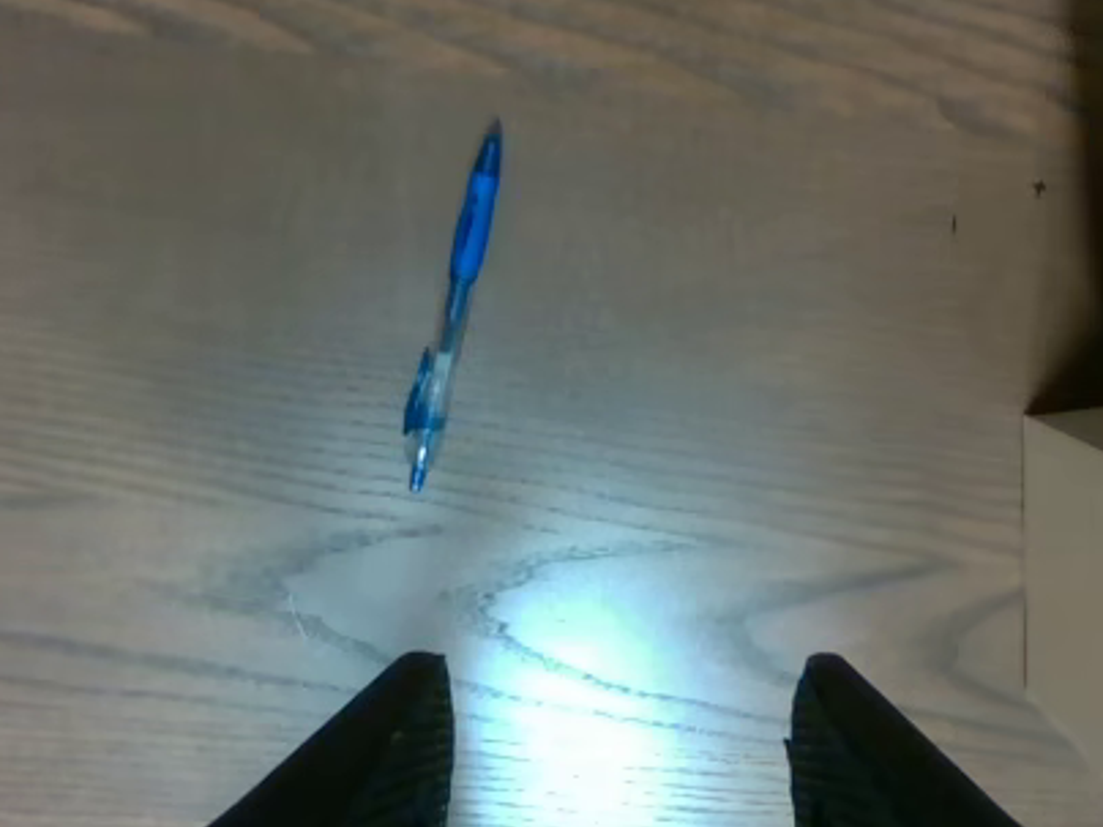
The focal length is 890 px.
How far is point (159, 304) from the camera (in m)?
0.341
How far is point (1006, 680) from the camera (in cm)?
40.3
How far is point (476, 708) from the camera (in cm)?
38.6
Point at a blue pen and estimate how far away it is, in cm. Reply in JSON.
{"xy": [430, 397], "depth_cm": 35.2}
